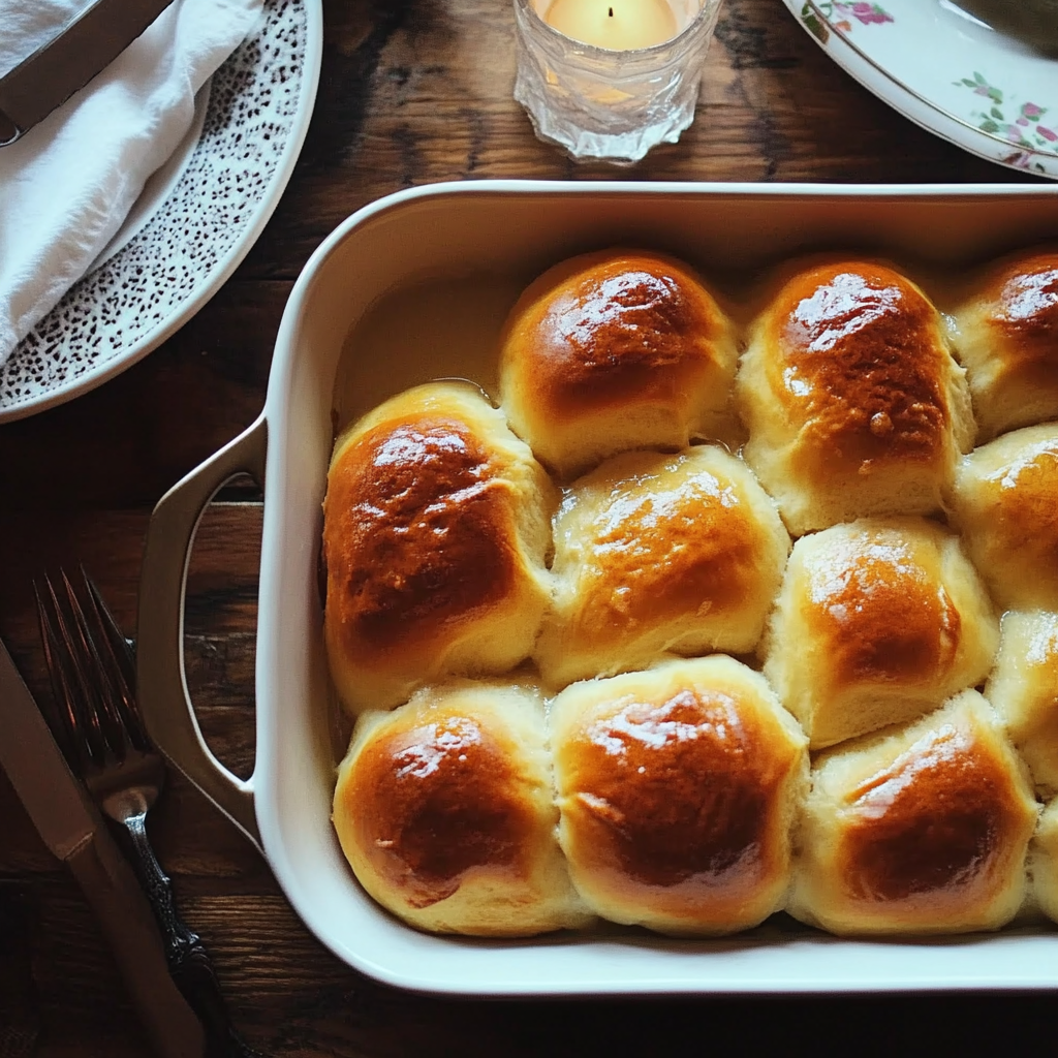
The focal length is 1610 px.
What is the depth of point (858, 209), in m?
0.445
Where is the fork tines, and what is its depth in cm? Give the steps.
Pixel: (89, 672)
Edges: (61, 570), (111, 758)
Span in pixels = √((111 - 61)² + (758 - 570)²) = 195 px
Actual span ≈ 5.6 cm
Distance = focal length × actual span / span in pixels = 1610 × 5.6 / 195 = 46.2 cm
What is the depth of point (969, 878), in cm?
40.9
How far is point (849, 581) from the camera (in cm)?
41.6
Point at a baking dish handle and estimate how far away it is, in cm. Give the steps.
Pixel: (168, 627)
Edges: (187, 777), (190, 472)
Span in pixels = √((190 - 187)² + (777 - 472)²) = 305 px
Actual span ≈ 7.9 cm
Distance = focal length × actual span / span in pixels = 1610 × 7.9 / 305 = 41.7 cm
